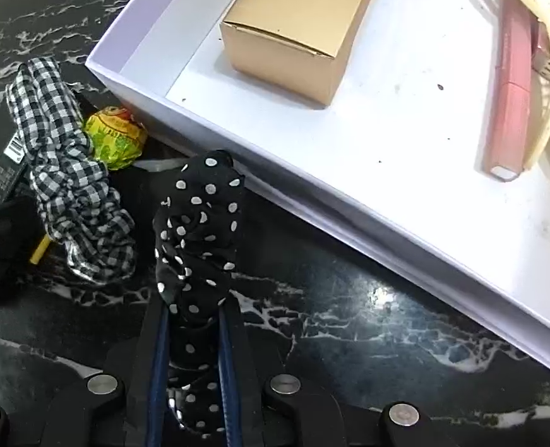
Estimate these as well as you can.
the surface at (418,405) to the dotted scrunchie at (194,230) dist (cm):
11.3
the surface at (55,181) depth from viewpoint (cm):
11.8
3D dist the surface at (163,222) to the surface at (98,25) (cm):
13.9
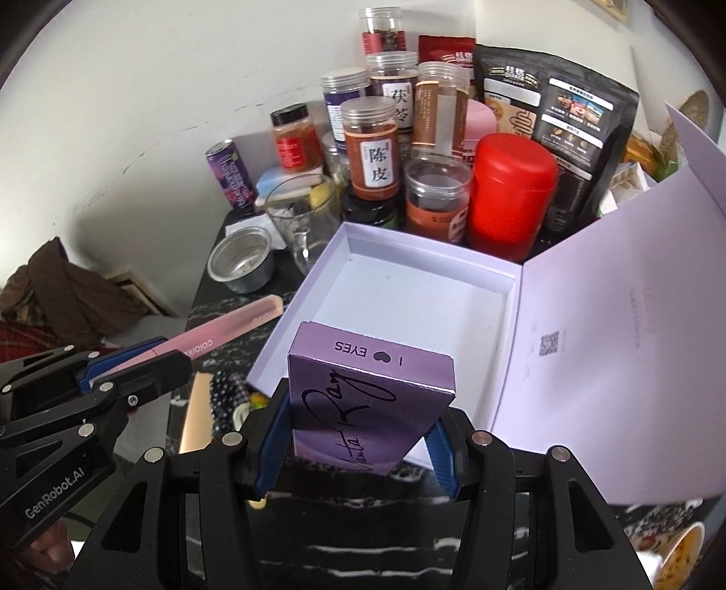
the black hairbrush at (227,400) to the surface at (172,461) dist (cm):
19.3
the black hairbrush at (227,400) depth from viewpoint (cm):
23.8
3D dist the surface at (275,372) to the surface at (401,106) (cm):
33.1
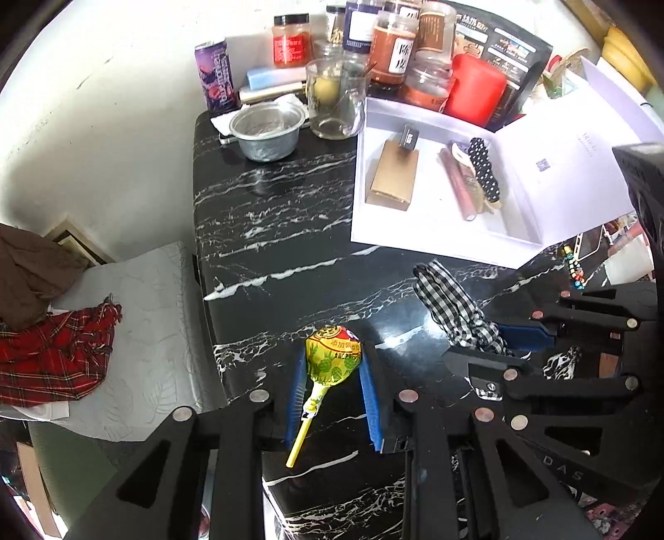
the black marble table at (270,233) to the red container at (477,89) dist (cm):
39.7
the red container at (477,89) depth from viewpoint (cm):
27.3
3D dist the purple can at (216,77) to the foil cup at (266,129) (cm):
15.5
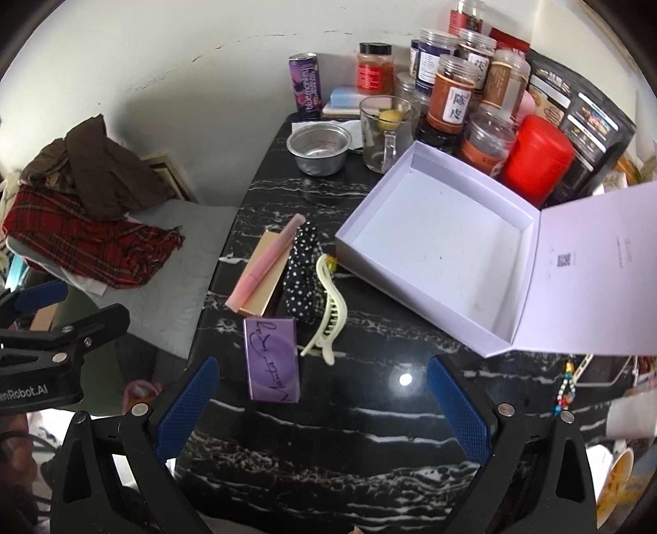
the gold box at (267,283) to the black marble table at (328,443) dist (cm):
18.6
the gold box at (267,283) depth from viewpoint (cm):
26.8
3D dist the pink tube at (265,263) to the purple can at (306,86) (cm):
38.2
